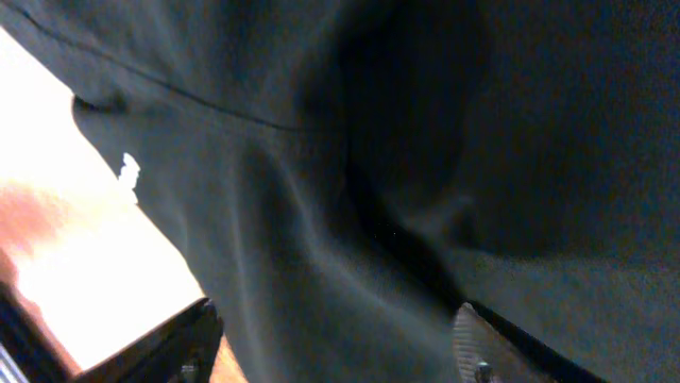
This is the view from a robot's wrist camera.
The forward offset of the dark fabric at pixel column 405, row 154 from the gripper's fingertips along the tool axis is 1.5 inches.
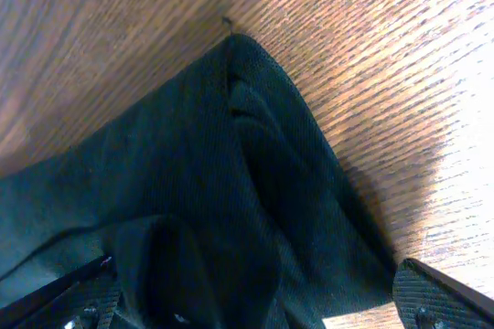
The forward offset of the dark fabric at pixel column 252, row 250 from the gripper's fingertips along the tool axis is 0.5 inches.
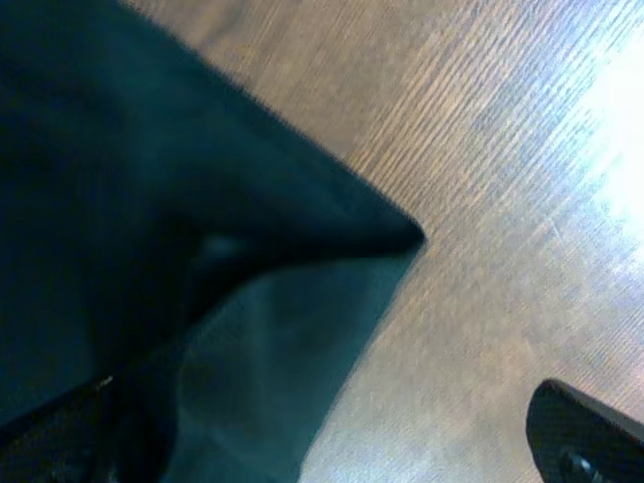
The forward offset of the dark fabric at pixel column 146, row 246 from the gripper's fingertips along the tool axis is 4.5 inches.
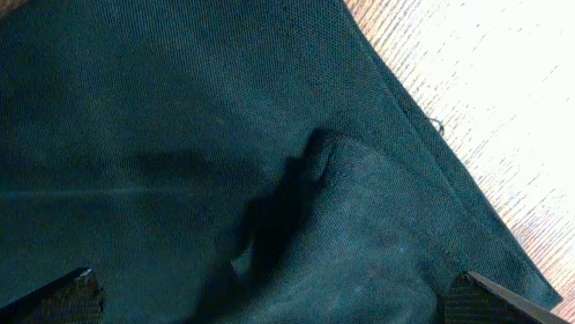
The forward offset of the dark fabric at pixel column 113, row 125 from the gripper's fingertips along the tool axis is 3.0 inches.
